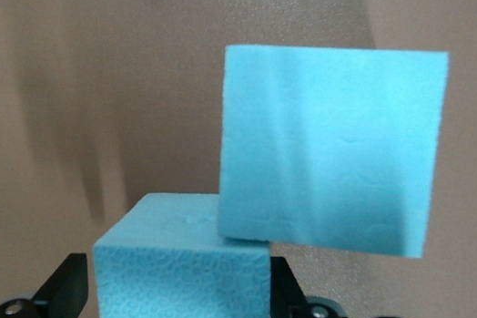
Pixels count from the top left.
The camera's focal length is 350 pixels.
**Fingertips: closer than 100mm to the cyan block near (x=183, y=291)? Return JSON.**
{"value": true}

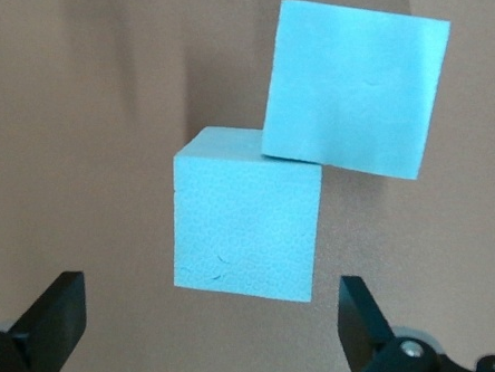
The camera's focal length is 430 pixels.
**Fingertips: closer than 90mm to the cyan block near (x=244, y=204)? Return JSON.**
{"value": true}

